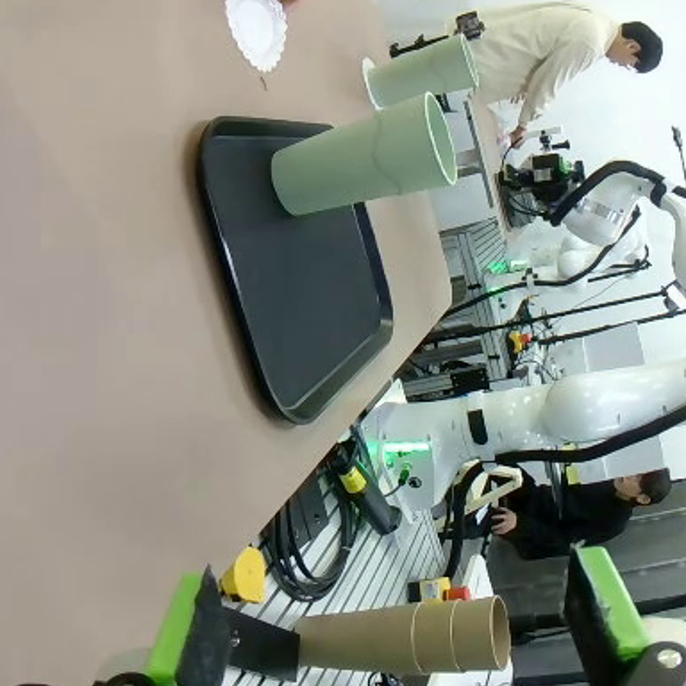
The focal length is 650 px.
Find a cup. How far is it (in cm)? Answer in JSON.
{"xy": [399, 150], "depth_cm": 51.8}
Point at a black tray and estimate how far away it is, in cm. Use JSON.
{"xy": [308, 284], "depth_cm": 61.9}
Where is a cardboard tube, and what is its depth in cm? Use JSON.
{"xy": [481, 642], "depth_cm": 63.5}
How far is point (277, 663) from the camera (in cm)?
63.5
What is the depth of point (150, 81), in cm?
41.6
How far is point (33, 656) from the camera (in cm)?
23.6
